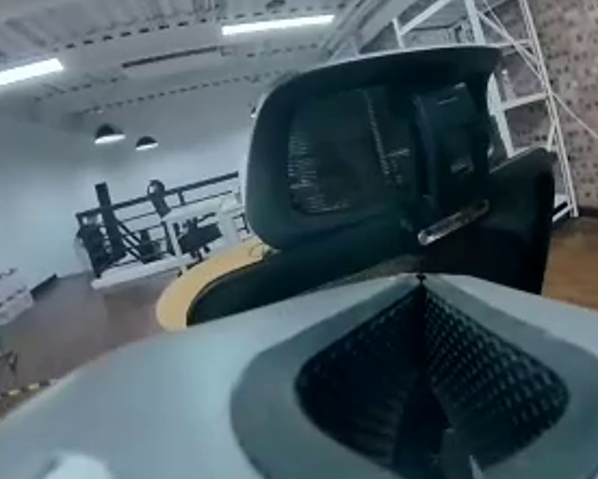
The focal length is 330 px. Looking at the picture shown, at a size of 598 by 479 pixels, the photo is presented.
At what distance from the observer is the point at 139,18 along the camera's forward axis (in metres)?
3.47

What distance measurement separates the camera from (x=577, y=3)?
3.966ft

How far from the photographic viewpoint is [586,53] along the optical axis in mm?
1348

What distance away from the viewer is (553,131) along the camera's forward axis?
6.168 ft

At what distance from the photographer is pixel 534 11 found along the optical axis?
156.6cm

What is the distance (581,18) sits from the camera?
4.073 ft
